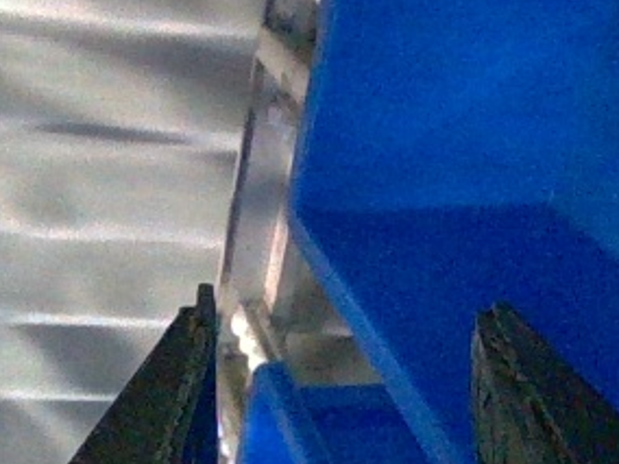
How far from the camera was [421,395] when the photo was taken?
36.6 cm

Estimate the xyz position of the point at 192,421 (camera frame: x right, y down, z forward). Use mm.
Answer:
(-10, 17, 79)

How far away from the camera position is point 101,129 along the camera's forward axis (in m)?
1.086

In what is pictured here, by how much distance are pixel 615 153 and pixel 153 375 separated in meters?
0.450

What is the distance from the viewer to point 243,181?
112.6 cm

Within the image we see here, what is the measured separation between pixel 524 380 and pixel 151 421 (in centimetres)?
3.5

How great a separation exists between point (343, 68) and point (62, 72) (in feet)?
2.171

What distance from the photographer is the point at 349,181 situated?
503mm

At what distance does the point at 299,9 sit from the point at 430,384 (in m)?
0.675

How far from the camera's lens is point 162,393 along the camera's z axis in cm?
8.2

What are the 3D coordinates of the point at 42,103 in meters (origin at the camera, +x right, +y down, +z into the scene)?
(-0.329, -0.158, 1.049)

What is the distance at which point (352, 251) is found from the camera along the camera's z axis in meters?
0.465

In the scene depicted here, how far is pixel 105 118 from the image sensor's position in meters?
1.080

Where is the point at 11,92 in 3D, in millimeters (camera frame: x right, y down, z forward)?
(-363, -169, 1034)

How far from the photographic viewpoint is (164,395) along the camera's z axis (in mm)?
82

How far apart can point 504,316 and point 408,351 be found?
11.75 inches

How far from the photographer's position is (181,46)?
1059mm

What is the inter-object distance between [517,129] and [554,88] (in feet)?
0.104
